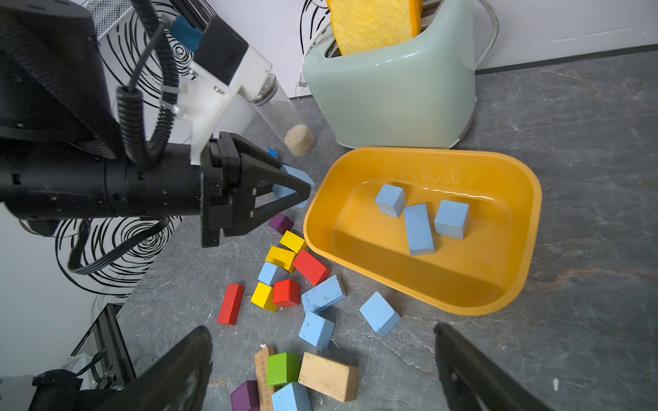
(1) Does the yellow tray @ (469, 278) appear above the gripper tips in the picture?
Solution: Yes.
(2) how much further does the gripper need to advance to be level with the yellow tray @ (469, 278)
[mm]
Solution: 130 millimeters.
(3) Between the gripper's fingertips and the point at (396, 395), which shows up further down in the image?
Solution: The point at (396, 395).
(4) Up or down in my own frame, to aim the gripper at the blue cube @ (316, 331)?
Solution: Down.
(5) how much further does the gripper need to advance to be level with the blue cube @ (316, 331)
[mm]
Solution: 123 millimeters.
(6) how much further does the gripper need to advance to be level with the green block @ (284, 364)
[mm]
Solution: 106 millimeters.
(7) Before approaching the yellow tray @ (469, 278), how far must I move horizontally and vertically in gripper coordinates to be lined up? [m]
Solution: 0.160 meters right and 0.093 meters down.
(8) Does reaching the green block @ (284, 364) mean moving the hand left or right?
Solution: Left.
